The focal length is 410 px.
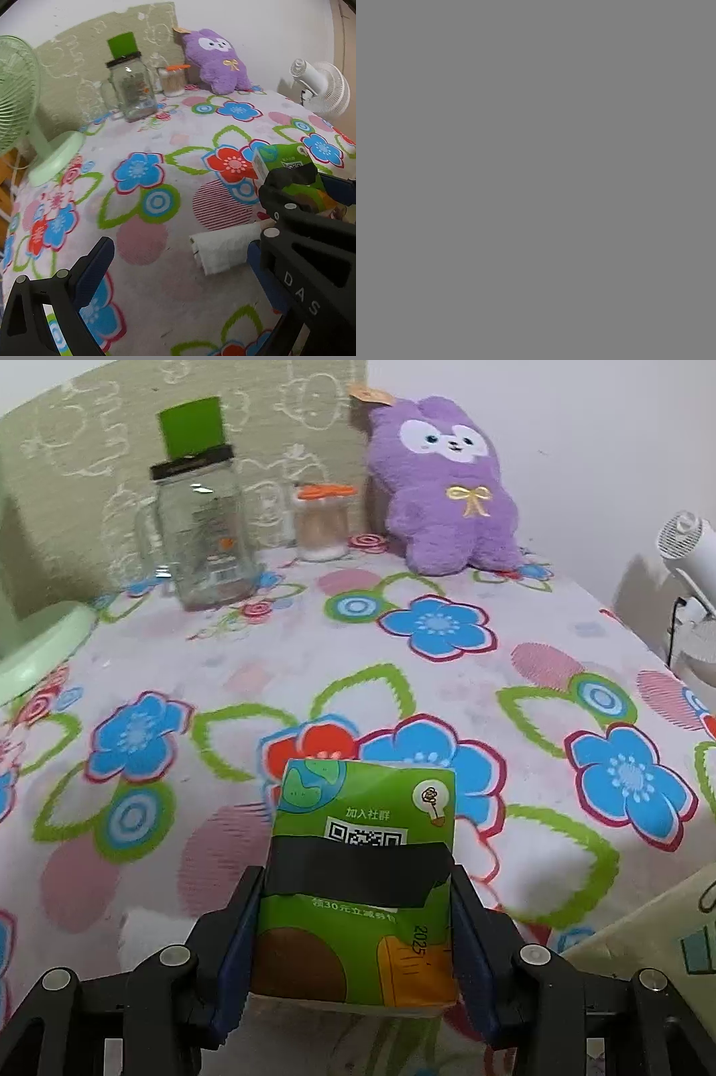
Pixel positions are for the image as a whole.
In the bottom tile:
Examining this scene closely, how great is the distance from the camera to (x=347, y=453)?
400 mm

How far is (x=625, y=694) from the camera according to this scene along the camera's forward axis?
0.234 meters

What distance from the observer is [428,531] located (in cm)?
34.2

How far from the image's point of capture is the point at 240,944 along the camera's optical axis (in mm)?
78

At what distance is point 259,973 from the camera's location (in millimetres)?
85

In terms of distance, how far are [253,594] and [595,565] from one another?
53.5 cm

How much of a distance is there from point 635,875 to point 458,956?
11.8 cm

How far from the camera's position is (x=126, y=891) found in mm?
153

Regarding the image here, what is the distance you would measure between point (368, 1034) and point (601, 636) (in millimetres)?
314

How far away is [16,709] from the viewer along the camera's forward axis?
0.889ft

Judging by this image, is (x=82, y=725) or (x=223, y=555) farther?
(x=223, y=555)

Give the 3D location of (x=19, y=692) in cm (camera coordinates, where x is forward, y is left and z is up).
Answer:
(28.5, 30.8, 3.5)

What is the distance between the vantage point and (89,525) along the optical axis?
1.200 ft

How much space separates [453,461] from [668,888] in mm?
370

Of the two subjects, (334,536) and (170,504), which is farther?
(334,536)

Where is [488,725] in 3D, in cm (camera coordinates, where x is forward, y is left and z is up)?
(21.6, -7.0, -0.3)

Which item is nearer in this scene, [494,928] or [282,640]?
[494,928]
